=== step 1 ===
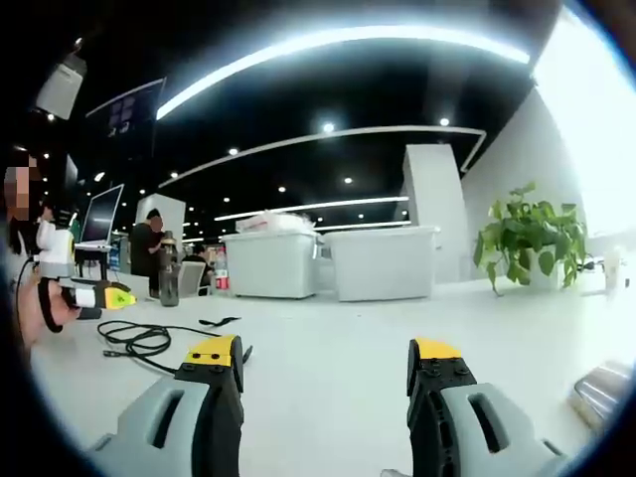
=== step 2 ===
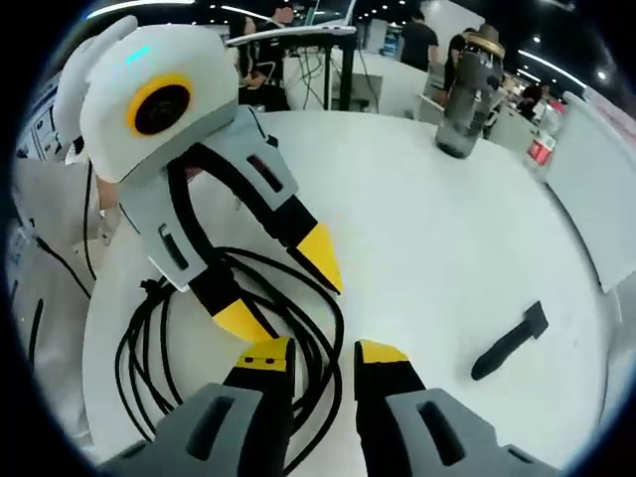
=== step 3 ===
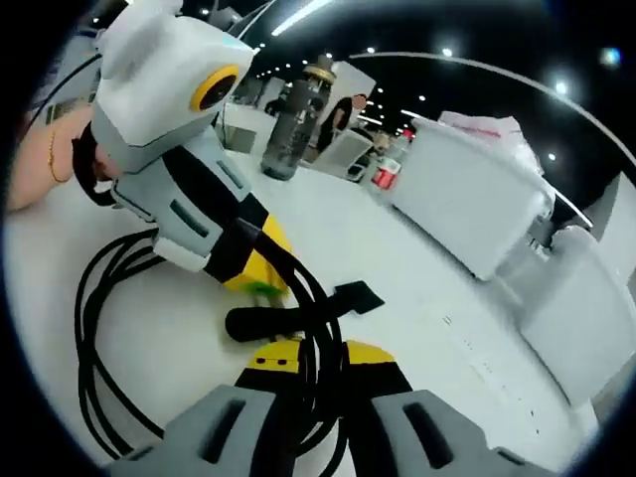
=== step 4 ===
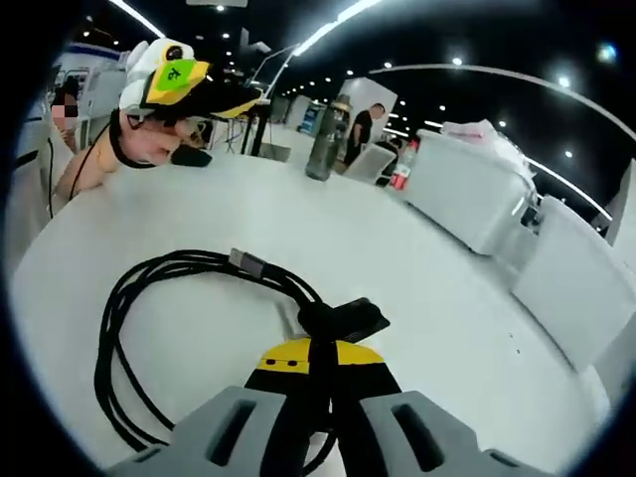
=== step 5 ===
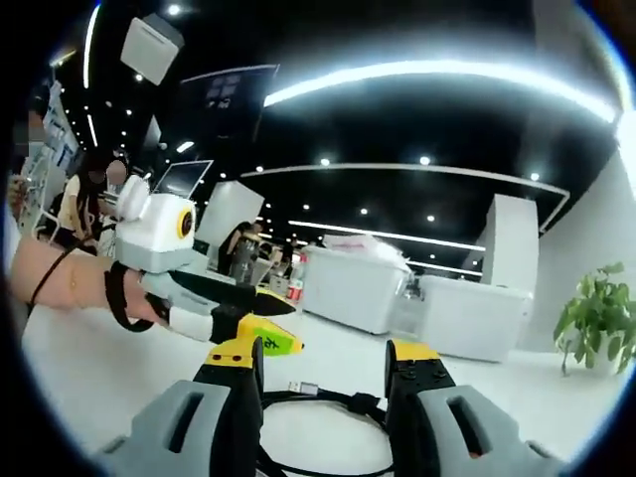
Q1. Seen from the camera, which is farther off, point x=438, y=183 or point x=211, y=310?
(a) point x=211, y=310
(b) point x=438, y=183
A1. (b)

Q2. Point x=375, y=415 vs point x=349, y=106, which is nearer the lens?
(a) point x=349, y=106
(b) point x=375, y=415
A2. (b)

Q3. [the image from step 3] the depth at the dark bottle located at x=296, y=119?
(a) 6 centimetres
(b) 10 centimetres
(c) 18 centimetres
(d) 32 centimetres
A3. (d)

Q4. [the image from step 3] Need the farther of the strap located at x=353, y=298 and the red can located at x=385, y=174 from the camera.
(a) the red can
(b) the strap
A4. (a)

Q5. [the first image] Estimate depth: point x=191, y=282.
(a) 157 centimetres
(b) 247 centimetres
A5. (a)

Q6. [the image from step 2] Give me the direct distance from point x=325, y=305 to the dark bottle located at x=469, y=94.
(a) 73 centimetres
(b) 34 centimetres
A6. (b)

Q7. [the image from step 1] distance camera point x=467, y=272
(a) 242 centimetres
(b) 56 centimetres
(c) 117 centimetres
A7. (a)

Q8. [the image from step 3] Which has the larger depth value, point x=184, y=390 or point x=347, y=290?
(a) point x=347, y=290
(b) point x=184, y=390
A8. (a)

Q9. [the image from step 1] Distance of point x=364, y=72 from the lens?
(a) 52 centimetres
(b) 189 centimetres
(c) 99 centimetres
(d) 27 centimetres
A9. (b)

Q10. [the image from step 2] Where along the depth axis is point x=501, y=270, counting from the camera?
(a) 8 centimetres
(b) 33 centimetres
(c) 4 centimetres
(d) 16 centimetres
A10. (d)

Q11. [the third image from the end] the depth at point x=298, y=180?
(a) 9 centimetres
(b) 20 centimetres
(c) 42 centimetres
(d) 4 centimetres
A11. (c)

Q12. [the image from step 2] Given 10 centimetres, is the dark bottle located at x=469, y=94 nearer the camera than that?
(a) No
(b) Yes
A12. (a)

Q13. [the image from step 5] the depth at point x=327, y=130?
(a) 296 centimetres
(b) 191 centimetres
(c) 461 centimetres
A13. (a)

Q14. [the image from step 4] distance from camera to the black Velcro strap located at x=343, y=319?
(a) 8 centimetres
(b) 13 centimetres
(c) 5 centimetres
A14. (b)

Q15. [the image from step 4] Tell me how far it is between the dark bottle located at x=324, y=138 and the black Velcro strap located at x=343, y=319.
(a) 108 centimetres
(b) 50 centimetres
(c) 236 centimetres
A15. (b)

